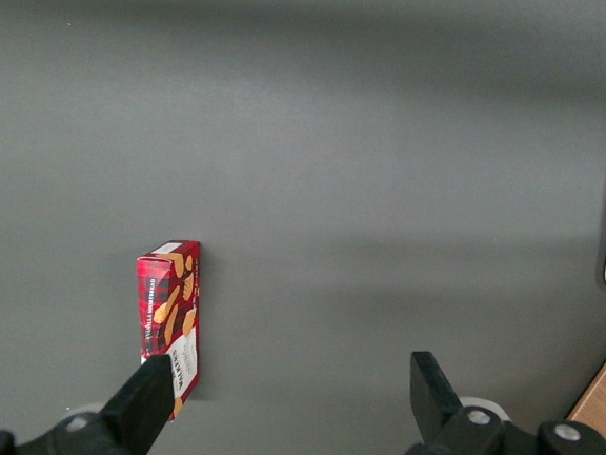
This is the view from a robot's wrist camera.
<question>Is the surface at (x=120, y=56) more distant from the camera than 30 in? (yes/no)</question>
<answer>No</answer>
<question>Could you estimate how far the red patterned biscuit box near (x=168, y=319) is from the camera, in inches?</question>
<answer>Around 19.0 in</answer>
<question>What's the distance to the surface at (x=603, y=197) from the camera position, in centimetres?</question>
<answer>Around 52.6 cm</answer>
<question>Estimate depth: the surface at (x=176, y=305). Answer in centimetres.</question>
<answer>Around 49.6 cm</answer>
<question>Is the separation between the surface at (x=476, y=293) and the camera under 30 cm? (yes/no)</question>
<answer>No</answer>
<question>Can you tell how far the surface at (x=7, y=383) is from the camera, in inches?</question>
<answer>Around 22.6 in</answer>
